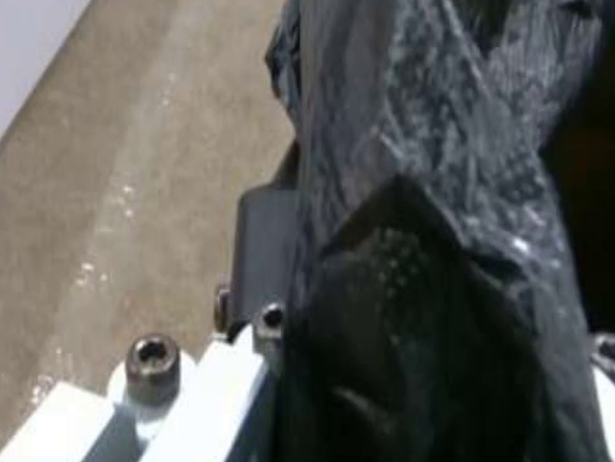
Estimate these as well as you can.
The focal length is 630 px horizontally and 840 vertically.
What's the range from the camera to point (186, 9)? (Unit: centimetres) Around 111.5 cm.
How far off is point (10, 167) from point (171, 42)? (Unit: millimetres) Around 344 mm.
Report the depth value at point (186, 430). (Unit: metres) Around 0.088 m.
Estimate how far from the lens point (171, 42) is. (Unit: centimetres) Around 103.4 cm.
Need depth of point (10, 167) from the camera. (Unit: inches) Around 30.9 in.
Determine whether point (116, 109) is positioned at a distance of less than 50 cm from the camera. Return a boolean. False
